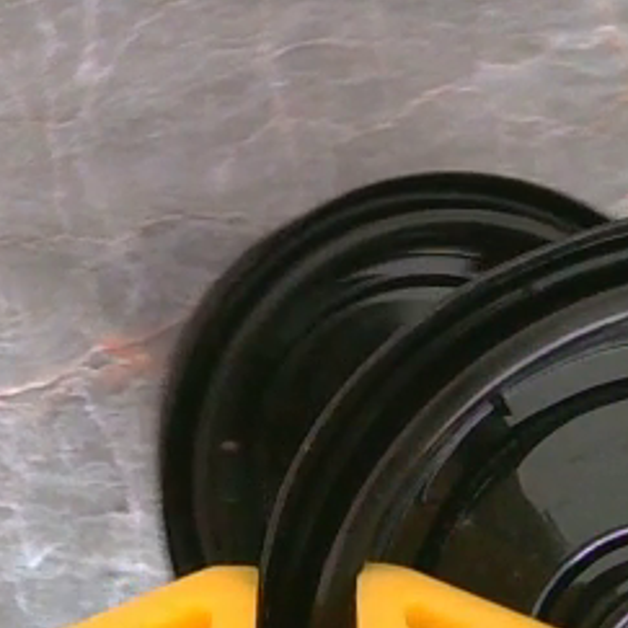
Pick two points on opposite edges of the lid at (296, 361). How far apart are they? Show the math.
Actual span ≈ 6.8 cm
Opposite edges: (163, 492), (486, 176)
Span in the image = sqrt((486 - 163)^2 + (492 - 176)^2) = 452 px
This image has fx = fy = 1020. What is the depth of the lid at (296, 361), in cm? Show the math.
Depth = focal length * actual span / span in the image = 1020 * 6.8 / 452 = 15.3 cm
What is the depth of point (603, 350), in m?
0.098
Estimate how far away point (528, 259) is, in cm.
8.8
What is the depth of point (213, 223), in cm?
20.3
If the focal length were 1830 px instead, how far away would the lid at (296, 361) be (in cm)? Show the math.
Depth = focal length * actual span / span in the image = 1830 * 6.8 / 452 = 27.5 cm
